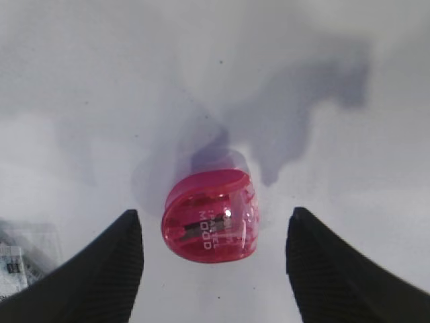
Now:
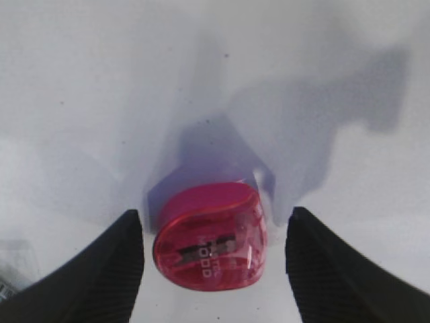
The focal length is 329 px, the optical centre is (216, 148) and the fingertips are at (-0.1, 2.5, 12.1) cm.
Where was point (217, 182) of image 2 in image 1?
[215, 170]
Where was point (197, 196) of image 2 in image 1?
[198, 179]
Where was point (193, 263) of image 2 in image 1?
[196, 238]
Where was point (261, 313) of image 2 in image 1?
[255, 285]
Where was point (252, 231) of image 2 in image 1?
[245, 208]
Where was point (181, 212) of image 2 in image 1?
[185, 192]
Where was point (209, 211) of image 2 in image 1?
[208, 191]
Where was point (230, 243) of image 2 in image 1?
[227, 219]
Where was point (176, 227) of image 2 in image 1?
[180, 205]
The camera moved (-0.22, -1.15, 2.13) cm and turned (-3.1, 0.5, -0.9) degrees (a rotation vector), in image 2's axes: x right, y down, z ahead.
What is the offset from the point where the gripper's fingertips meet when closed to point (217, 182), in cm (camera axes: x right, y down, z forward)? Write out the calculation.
Same point in image 1: (215, 170)
Lens distortion: small
With the camera's turn undone = (215, 170) rotated by (3.1, -0.5, 0.9) degrees = (212, 152)
Parallax in y = 152 - 182 = -30 px
Pixels from centre = 152 - 148 = 4 px
Depth = (focal length * move down - pixels from centre * move ahead) / parallax = (329 * (-1.15) - 4 * 2.13) / (-30) = (-378.35 - 8.52) / (-30) = -386.87 / (-30) = 12.9 cm
Right of the camera = (x - centre x) * depth / focal length = (217 - 216) * 12.9 / 329 = 0.0 cm
Down from the camera = (y - centre y) * depth / focal length = (182 - 148) * 12.9 / 329 = 1.3 cm
From the fingertips = (right, down, depth) - fingertips = (0.0, 1.3, 12.9) - (-0.1, 2.5, 12.1) = (0.1, -1.2, 0.8) cm
Would the fingertips close on that exact spot? maybe
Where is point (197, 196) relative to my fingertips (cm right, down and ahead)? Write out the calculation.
Same point in image 1: (198, 179)
Lens distortion: small
With the camera's turn undone = (198, 179) rotated by (3.1, -0.5, 0.9) degrees = (195, 161)
Parallax in y = 161 - 196 = -35 px
Pixels from centre = 161 - 148 = 13 px
Depth = (focal length * move down - pixels from centre * move ahead) / parallax = (329 * (-1.15) - 13 * 2.13) / (-35) = (-378.35 - 27.69) / (-35) = -406.04 / (-35) = 11.6 cm
Right of the camera = (x - centre x) * depth / focal length = (197 - 216) * 11.6 / 329 = -0.7 cm
Down from the camera = (y - centre y) * depth / focal length = (196 - 148) * 11.6 / 329 = 1.7 cm
From the fingertips = (right, down, depth) - fingertips = (-0.7, 1.7, 11.6) - (-0.1, 2.5, 12.1) = (-0.6, -0.8, -0.5) cm
Would the fingertips close on that exact spot? yes
